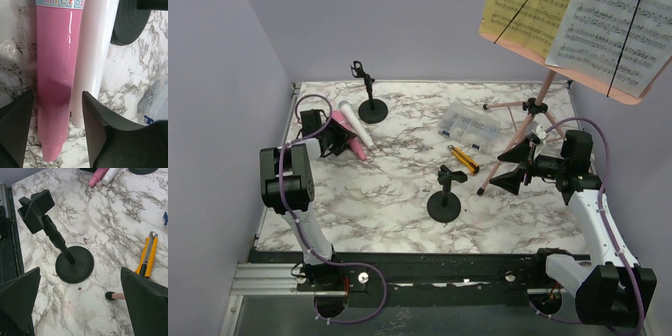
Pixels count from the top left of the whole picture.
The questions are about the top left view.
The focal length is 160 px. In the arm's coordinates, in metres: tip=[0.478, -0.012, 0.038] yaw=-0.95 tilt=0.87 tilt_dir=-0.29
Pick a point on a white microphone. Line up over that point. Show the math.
White microphone: at (98, 36)
Where the gripper would land: (57, 94)
Gap right in the picture ≈ 0.041 m
Gap up in the picture ≈ 0.051 m
Picture right, in the arm's axes = (cos(yaw), sin(yaw)) = (cos(-0.95), sin(-0.95)) = (0.582, -0.813)
Picture up, in the arm's axes = (-sin(yaw), cos(yaw)) = (0.813, 0.582)
Move = gap right × picture right + gap up × picture up = 0.041 × (0.582, -0.813) + 0.051 × (0.813, 0.582) = (0.065, -0.004) m
Target = tip + move = (0.478, -0.012) + (0.065, -0.004) = (0.543, -0.016) m
Distance to move = √(0.065² + (-0.004)²) = 0.065 m
Lined up to begin with (within 0.02 m)? 0.065 ≥ 0.02, so no
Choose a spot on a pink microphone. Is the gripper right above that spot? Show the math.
Pink microphone: at (57, 57)
Where the gripper would land: (57, 94)
Gap right in the picture ≈ -0.010 m
Gap up in the picture ≈ 0.041 m
Picture right, in the arm's axes = (cos(yaw), sin(yaw)) = (cos(-0.95), sin(-0.95)) = (0.582, -0.813)
Picture up, in the arm's axes = (-sin(yaw), cos(yaw)) = (0.813, 0.582)
Move = gap right × picture right + gap up × picture up = -0.010 × (0.582, -0.813) + 0.041 × (0.813, 0.582) = (0.028, 0.032) m
Target = tip + move = (0.478, -0.012) + (0.028, 0.032) = (0.506, 0.020) m
Distance to move = √(0.028² + 0.032²) = 0.043 m
Lined up (within 0.02 m)? 0.043 ≥ 0.02, so no
